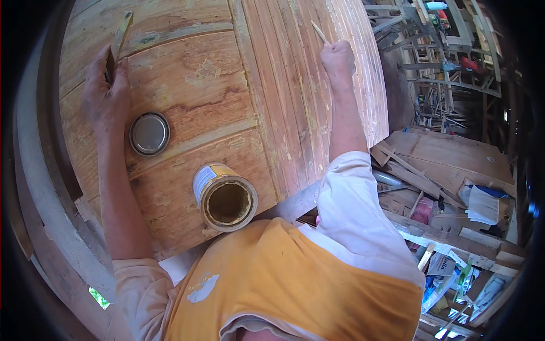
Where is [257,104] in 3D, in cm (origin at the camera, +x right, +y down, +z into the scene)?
(-3.2, -13.1, 32.3)

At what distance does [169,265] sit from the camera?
39.4 centimetres

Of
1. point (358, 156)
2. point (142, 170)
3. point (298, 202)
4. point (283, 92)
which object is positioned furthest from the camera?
point (298, 202)

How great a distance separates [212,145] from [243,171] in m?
0.08

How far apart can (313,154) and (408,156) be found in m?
1.68

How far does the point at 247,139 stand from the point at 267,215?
0.26m

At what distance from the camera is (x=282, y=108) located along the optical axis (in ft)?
1.17

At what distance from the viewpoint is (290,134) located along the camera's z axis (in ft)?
1.25

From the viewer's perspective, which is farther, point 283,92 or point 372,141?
point 372,141

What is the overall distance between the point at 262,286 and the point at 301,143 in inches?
12.45

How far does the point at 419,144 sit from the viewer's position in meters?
1.49

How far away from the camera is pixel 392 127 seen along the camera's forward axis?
228.5 centimetres

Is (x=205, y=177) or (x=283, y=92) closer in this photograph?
(x=205, y=177)

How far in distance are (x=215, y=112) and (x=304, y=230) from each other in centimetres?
25.9

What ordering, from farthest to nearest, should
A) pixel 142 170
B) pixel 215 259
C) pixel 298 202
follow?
pixel 298 202, pixel 215 259, pixel 142 170

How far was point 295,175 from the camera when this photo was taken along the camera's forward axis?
1.363ft

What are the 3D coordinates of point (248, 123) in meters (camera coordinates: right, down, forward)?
(-0.049, -0.091, 0.324)

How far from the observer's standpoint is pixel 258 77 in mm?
311

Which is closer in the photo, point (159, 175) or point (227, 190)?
point (159, 175)

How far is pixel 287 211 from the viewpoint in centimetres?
55.4

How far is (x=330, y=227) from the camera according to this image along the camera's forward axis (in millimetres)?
255

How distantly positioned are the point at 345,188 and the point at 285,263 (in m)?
0.15

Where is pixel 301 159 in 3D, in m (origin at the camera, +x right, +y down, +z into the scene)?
(0.066, -0.027, 0.413)
